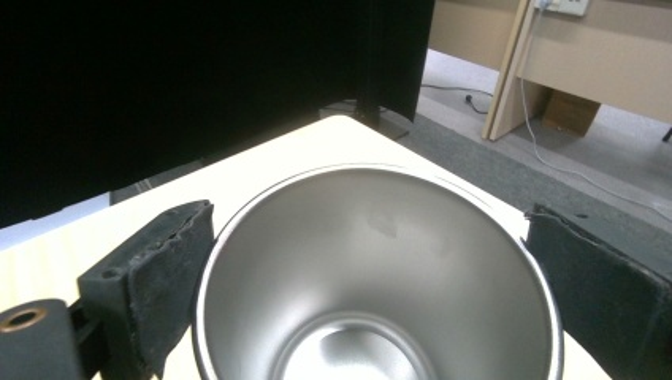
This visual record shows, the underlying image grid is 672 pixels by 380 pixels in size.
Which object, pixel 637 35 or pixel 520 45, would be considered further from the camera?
pixel 520 45

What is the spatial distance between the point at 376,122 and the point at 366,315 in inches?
59.33

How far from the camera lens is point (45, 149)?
78.1 cm

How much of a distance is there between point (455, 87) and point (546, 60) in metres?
0.79

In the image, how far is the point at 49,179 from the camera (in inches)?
32.32

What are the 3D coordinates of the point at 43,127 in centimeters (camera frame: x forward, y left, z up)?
(75.6, 64.5, 13.8)

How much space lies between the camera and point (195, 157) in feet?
3.46

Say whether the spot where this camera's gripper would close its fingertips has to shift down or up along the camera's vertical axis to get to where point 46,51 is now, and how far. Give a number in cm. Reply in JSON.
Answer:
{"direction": "up", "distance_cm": 28.6}

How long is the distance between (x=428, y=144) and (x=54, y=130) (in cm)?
140.4

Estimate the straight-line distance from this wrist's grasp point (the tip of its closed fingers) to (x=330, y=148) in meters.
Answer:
0.40

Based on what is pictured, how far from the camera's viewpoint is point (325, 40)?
45.40 inches

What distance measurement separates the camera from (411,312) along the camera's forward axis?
0.11 meters

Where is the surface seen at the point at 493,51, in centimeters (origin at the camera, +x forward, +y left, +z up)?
(147.6, -68.2, 59.7)

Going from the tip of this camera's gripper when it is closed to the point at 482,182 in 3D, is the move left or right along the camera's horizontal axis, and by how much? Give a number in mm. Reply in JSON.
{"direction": "right", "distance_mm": 606}

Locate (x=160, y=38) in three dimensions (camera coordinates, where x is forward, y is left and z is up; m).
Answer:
(0.815, 0.415, 0.360)

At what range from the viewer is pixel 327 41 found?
1.16 metres

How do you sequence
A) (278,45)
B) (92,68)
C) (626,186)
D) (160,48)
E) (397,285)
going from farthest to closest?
(626,186) > (278,45) > (160,48) > (92,68) > (397,285)

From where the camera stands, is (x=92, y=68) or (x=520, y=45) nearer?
(x=92, y=68)

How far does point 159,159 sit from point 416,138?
3.834 feet

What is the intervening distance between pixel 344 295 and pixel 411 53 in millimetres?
1394

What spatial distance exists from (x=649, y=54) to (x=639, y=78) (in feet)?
0.25

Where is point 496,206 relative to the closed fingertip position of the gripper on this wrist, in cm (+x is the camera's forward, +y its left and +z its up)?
(28.8, -17.9, -1.3)

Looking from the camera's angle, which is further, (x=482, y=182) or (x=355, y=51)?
(x=482, y=182)

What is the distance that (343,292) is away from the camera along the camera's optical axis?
11.3cm

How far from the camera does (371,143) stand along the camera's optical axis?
0.51m

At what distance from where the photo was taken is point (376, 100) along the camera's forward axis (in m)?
1.48

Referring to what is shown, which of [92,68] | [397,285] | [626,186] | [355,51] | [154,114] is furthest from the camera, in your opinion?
[626,186]
